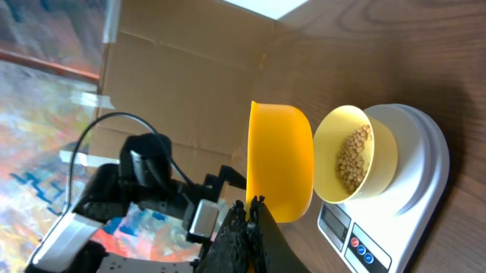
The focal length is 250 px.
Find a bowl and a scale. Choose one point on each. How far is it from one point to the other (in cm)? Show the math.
Bowl: at (346, 117), depth ≈ 32.2 cm
Scale: at (372, 227), depth ≈ 29.7 cm
Difference across the image ≈ 13.7 cm
Depth difference = 32.2 - 29.7 = 2.5 cm
Total distance = sqrt(difference across the image^2 + depth difference^2) = sqrt(13.7^2 + 2.5^2) = 13.9 cm
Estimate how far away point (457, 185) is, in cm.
24.1
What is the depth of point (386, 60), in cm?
36.8
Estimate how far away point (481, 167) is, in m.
0.226
